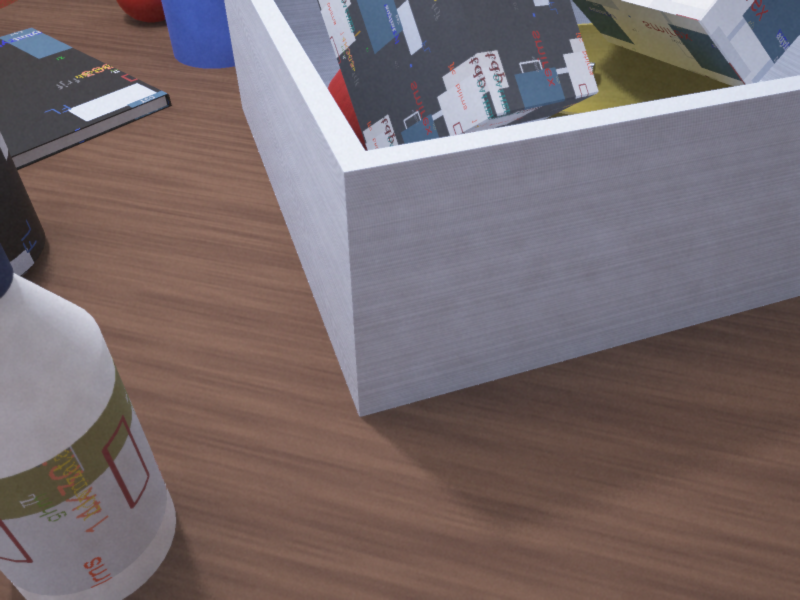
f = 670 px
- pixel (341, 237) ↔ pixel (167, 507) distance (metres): 0.115
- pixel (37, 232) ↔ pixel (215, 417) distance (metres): 0.159
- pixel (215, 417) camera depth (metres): 0.285
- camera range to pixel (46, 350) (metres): 0.170
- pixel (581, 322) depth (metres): 0.294
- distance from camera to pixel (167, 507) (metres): 0.239
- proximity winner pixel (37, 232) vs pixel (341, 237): pixel (341, 237)
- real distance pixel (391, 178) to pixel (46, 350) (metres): 0.109
